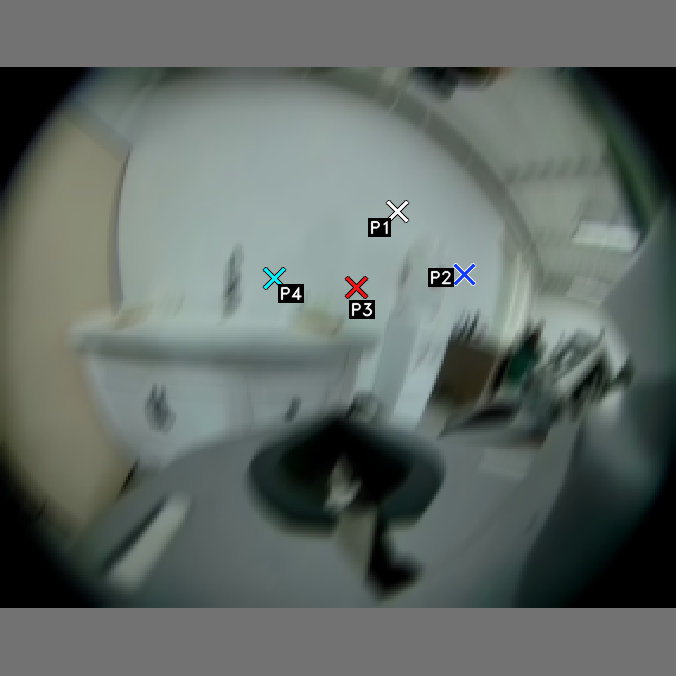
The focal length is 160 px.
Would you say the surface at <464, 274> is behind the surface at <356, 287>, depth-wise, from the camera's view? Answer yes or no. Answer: yes
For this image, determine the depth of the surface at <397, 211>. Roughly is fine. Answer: 819 mm
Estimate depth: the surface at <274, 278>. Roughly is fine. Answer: 724 mm
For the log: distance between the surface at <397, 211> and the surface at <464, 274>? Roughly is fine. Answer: 868 mm
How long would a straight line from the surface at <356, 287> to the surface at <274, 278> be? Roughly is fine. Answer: 445 mm
